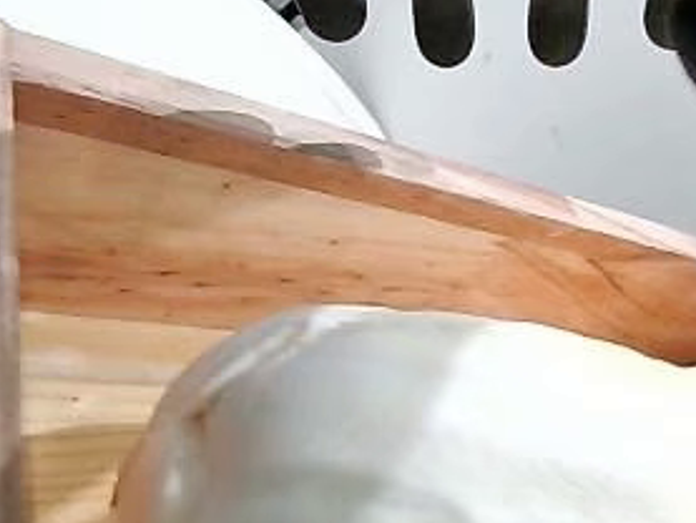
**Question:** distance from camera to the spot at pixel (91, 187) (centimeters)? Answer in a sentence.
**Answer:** The spot at pixel (91, 187) is at a depth of 14.3 centimeters.

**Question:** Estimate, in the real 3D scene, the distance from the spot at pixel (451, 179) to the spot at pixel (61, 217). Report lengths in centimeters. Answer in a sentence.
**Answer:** The segment joining the spot at pixel (451, 179) and the spot at pixel (61, 217) has a length of 7.4 centimeters.

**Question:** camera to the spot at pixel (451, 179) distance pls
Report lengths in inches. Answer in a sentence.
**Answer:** The camera is separated from the spot at pixel (451, 179) by 6.6 inches.

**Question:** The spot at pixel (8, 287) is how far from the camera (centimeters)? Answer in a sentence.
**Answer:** The camera is separated from the spot at pixel (8, 287) by 9.1 centimeters.

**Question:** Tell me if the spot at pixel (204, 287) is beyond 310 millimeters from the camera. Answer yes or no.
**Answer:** No.

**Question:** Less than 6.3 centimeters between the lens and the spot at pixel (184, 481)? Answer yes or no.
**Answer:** No.

